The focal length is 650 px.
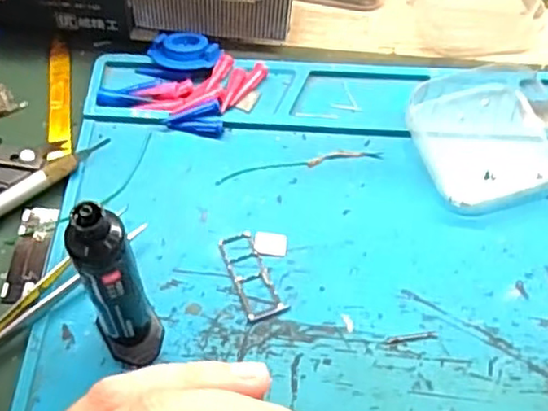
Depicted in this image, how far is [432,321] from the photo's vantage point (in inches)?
10.46

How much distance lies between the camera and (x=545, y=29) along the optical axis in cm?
35.1

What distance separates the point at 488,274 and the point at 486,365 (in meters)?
0.039

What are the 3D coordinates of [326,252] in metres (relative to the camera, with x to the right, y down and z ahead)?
(0.022, 0.020, 0.279)

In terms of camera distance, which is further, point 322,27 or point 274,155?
point 322,27

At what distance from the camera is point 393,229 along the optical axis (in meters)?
0.285

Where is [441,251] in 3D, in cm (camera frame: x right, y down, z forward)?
(7.0, 1.9, 28.2)

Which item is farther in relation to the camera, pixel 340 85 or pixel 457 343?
pixel 340 85

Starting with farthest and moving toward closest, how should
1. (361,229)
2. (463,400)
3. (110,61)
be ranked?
(110,61), (361,229), (463,400)

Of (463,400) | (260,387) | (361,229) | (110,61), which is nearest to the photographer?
(260,387)

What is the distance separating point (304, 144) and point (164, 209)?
0.241ft

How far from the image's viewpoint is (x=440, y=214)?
0.953ft

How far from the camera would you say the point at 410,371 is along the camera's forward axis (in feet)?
0.838

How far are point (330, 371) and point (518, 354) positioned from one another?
0.072 metres

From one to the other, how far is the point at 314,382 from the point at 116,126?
14.9cm

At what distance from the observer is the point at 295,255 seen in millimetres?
278

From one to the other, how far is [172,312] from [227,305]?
2.3cm

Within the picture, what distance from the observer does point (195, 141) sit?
30.4 centimetres

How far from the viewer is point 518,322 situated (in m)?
0.267

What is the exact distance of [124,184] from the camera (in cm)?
28.9

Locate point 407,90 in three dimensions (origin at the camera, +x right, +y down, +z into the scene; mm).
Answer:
(65, -56, 323)

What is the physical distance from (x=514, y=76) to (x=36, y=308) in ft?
0.804

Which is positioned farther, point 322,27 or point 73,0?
point 322,27
